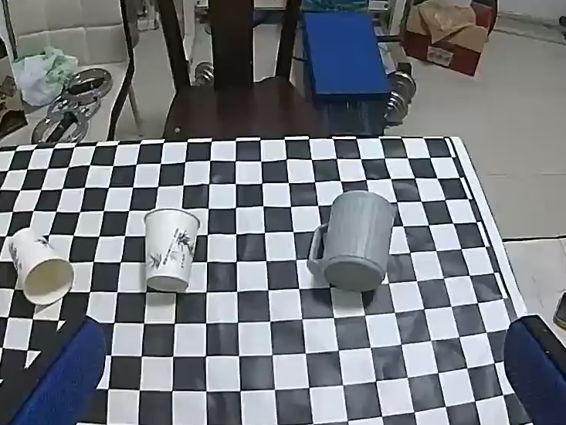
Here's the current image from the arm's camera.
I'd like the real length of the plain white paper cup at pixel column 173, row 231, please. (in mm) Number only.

95

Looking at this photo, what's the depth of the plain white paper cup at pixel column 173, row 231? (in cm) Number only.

52.3

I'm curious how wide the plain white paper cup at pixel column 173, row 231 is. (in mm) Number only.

55

